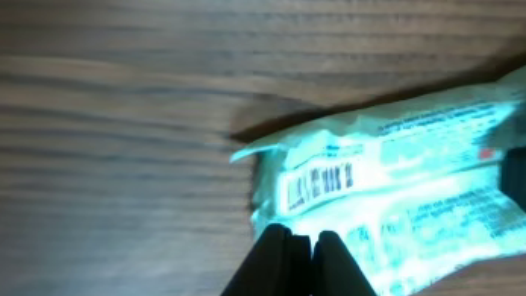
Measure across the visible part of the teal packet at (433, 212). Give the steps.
Physical size ≈ 6.3 cm
Edges: (404, 101), (449, 273)
Apparent size = √((449 − 404)² + (273 − 101)²) = 178 px
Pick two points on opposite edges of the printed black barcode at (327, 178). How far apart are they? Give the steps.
Physical size ≈ 2.2 cm
Edges: (287, 194), (352, 169)
Apparent size = √((352 − 287)² + (194 − 169)²) = 70 px
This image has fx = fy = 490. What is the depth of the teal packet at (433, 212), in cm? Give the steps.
Depth = focal length × physical size ÷ apparent size = 490 × 6.3 ÷ 178 = 17.3 cm
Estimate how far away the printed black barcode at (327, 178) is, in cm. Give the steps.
Depth = focal length × physical size ÷ apparent size = 490 × 2.2 ÷ 70 = 15.4 cm
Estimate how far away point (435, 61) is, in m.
0.178
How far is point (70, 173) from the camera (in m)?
0.147
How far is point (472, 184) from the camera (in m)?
0.174
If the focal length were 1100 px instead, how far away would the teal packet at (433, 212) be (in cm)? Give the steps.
Depth = focal length × physical size ÷ apparent size = 1100 × 6.3 ÷ 178 = 38.9 cm
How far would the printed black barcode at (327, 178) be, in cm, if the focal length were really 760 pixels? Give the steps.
Depth = focal length × physical size ÷ apparent size = 760 × 2.2 ÷ 70 = 23.9 cm
